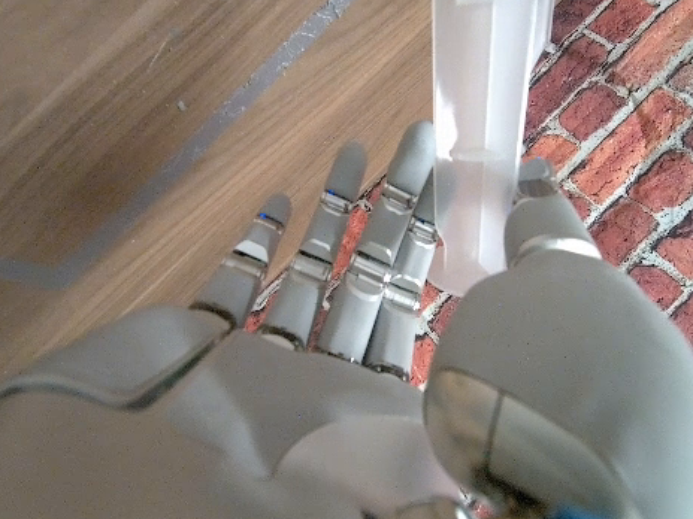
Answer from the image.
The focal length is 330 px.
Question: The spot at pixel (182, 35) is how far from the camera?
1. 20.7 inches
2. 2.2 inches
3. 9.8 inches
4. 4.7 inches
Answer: 3. 9.8 inches

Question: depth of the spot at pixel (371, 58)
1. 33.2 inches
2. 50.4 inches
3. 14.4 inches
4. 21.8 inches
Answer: 3. 14.4 inches

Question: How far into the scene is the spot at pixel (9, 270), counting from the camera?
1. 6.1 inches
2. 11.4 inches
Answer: 2. 11.4 inches

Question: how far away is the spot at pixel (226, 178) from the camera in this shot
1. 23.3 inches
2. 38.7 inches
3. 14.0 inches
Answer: 3. 14.0 inches

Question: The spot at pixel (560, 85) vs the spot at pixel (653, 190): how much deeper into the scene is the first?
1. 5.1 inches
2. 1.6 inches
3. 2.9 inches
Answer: 3. 2.9 inches

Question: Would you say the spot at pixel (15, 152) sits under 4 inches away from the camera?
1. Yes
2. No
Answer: 2. No

